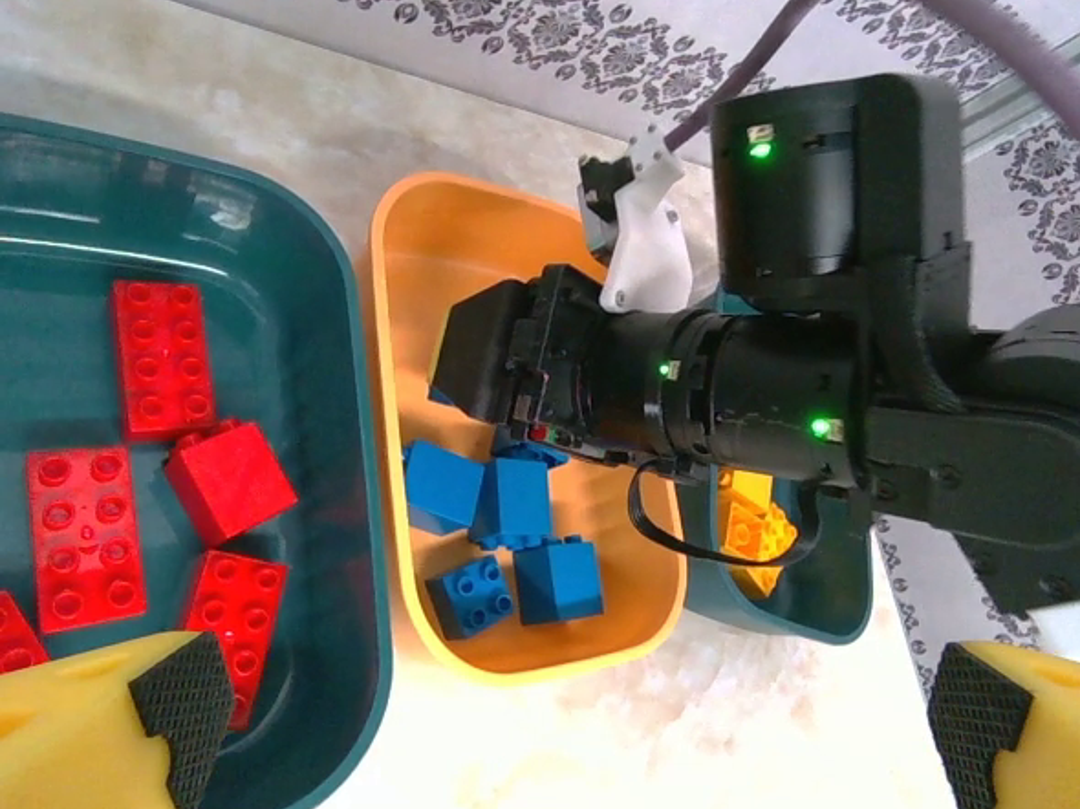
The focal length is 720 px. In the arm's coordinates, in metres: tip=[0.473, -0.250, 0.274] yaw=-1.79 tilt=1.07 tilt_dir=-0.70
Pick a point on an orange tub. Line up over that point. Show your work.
Orange tub: at (449, 235)
Spot straight below the gripper: (147, 718)
Error right in the image ≈ 0.086 m
Error up in the image ≈ 0.248 m
Image right, in the arm's axes = (cos(yaw), sin(yaw)) = (cos(-1.79), sin(-1.79)) = (-0.217, -0.976)
Image up, in the arm's axes = (-sin(yaw), cos(yaw)) = (0.976, -0.217)
Move = error right × image right + error up × image up = 0.086 × (-0.217, -0.976) + 0.248 × (0.976, -0.217) = (0.223, -0.138) m
Target = tip + move = (0.473, -0.250) + (0.223, -0.138) = (0.696, -0.388) m
Distance to move = √(0.223² + (-0.138)²) = 0.262 m
Lined up before the move (within 0.02 m)? 0.262 ≥ 0.02, so no
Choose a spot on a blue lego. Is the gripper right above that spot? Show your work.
Blue lego: at (469, 595)
Spot straight below the gripper: (147, 718)
Error right in the image ≈ 0.118 m
Error up in the image ≈ 0.057 m
Image right, in the arm's axes = (cos(yaw), sin(yaw)) = (cos(-1.79), sin(-1.79)) = (-0.217, -0.976)
Image up, in the arm's axes = (-sin(yaw), cos(yaw)) = (0.976, -0.217)
Move = error right × image right + error up × image up = 0.118 × (-0.217, -0.976) + 0.057 × (0.976, -0.217) = (0.030, -0.128) m
Target = tip + move = (0.473, -0.250) + (0.030, -0.128) = (0.503, -0.378) m
Distance to move = √(0.030² + (-0.128)²) = 0.131 m
Lined up (within 0.02 m)? 0.131 ≥ 0.02, so no
